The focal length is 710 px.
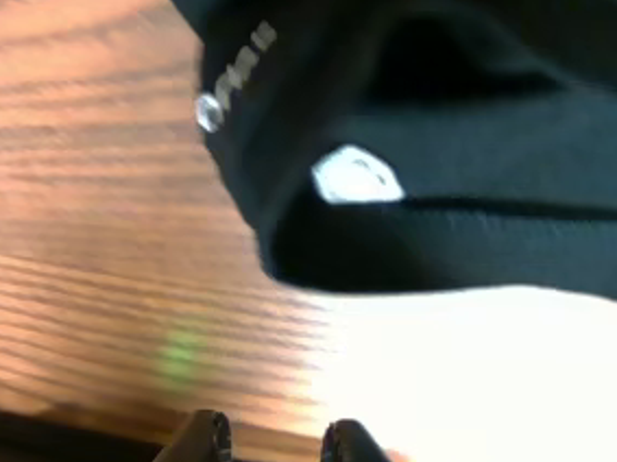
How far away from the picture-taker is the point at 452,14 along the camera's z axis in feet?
0.376

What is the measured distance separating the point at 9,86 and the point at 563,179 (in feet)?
0.433

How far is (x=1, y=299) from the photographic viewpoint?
227 millimetres

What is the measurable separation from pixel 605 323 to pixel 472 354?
3.6 cm

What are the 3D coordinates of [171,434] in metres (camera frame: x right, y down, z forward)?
(-0.049, 0.072, 0.254)

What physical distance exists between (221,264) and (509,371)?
0.279 feet

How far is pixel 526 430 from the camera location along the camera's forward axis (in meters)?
0.215

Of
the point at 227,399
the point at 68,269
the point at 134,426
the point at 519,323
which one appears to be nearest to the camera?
the point at 519,323

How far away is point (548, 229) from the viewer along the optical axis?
0.155 meters

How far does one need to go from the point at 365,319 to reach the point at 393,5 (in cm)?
10.5

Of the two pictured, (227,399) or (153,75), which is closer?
(153,75)

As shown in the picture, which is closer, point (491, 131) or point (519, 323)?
point (491, 131)

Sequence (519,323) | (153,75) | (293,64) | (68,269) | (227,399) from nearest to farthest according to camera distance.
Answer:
1. (293,64)
2. (153,75)
3. (519,323)
4. (68,269)
5. (227,399)

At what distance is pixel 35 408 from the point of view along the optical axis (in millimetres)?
262

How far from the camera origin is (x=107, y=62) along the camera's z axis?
16.3 centimetres

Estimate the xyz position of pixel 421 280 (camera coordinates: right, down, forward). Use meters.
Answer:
(0.026, 0.011, 0.164)

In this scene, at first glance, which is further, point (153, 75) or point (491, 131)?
point (153, 75)

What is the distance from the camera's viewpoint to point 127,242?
199 mm

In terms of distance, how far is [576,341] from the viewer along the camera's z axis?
18.8 centimetres

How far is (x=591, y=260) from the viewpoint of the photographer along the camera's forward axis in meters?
0.157

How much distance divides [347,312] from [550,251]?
6.2 cm

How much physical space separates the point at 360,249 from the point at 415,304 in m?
0.038

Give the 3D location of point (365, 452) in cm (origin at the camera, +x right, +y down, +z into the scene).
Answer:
(0.6, 2.4, 8.0)
